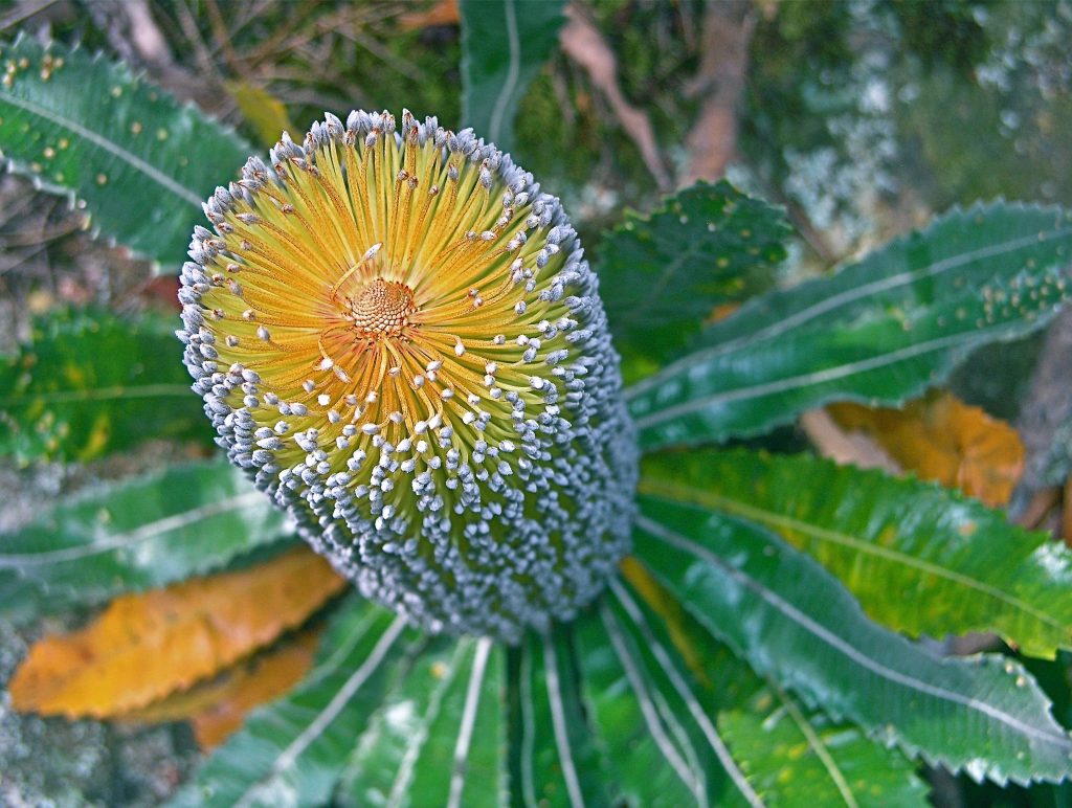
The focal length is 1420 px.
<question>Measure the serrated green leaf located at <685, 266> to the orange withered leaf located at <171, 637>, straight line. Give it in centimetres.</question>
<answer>17.9</answer>
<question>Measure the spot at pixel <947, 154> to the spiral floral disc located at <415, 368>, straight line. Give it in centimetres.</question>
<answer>21.7</answer>
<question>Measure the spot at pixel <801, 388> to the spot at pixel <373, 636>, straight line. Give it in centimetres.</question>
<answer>13.8</answer>
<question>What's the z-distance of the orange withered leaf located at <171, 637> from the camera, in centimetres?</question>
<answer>40.2</answer>
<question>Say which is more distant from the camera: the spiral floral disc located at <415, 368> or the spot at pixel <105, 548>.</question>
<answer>spot at pixel <105, 548></answer>
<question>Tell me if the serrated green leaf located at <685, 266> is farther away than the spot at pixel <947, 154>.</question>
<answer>no</answer>
